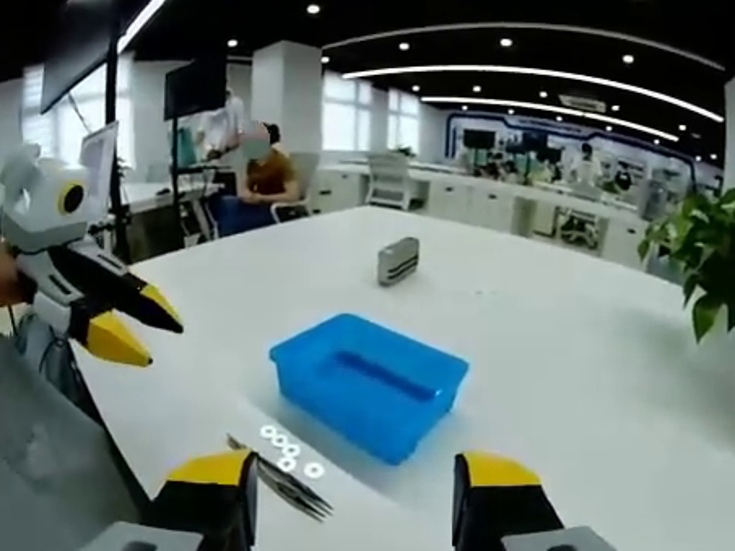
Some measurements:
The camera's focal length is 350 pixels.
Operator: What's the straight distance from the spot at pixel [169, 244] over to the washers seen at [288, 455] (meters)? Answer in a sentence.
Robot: The real-world distance between the spot at pixel [169, 244] and the washers seen at [288, 455] is approximately 2.78 m.
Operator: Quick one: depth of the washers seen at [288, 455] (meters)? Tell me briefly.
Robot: The washers seen at [288, 455] sit 0.26 m from the camera.
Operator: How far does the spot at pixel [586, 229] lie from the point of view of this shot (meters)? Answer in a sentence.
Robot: The scene depth at the spot at pixel [586, 229] is 4.00 m.
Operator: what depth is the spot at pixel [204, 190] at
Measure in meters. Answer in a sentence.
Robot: In this image, the depth of the spot at pixel [204, 190] is roughly 2.02 m.
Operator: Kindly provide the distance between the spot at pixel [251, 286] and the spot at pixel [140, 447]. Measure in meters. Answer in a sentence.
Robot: Going straight from the spot at pixel [251, 286] to the spot at pixel [140, 447] covers 0.38 m.
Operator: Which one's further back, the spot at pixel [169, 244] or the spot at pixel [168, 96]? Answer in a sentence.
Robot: Measured from the camera, the farther of the spot at pixel [169, 244] and the spot at pixel [168, 96] is the spot at pixel [169, 244].
